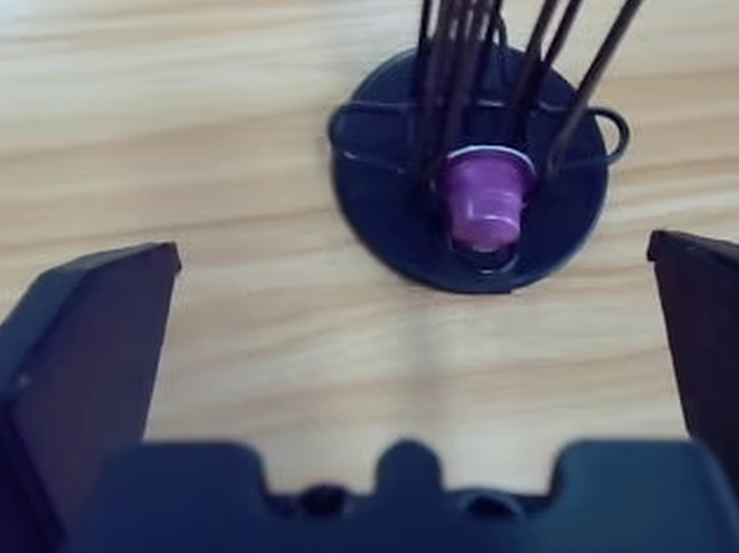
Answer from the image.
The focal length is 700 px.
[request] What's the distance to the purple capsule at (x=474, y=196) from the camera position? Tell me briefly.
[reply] Close to 9.2 in.
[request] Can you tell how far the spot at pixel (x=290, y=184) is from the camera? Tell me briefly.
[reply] 11.0 in from the camera.
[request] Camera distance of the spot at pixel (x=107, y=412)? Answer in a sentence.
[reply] The camera is 3.9 in from the spot at pixel (x=107, y=412).
